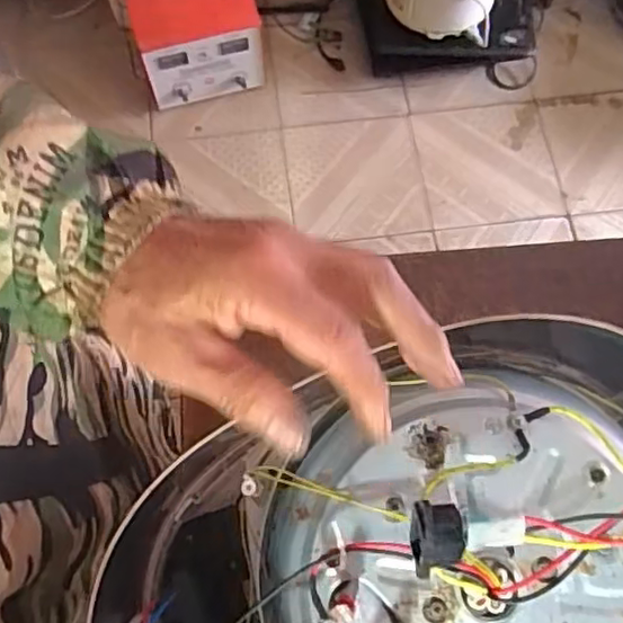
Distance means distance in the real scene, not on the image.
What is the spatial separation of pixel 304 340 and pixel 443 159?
1265 mm

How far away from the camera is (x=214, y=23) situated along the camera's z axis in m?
1.283

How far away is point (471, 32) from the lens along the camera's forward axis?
1331 millimetres

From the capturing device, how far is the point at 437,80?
146.3cm

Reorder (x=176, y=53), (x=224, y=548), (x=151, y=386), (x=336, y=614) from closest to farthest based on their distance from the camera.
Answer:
(x=336, y=614), (x=224, y=548), (x=151, y=386), (x=176, y=53)

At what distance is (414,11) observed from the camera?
1277 mm

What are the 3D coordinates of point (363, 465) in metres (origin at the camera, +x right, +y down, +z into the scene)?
(0.026, 0.079, 0.353)

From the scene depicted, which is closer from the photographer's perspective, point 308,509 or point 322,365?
point 322,365

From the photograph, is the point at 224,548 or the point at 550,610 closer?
the point at 550,610

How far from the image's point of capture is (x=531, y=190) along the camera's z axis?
143.8 centimetres

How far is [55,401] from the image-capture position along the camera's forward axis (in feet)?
1.540

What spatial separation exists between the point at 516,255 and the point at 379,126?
94.9cm

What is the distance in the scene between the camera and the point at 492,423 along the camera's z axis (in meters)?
0.352

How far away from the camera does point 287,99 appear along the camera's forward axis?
1472mm

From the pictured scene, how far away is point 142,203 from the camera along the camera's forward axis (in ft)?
0.939

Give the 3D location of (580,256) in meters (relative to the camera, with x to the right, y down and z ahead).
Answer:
(0.224, -0.047, 0.570)

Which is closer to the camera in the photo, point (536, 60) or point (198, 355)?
point (198, 355)

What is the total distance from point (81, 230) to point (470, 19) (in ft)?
4.000

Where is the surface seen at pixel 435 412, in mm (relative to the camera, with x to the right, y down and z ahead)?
(64, 52, 357)

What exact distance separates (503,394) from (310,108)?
3.998ft

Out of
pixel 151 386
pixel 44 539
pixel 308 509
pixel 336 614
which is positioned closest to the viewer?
pixel 336 614

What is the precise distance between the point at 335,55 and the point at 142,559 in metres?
1.258

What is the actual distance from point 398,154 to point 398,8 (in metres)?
0.300
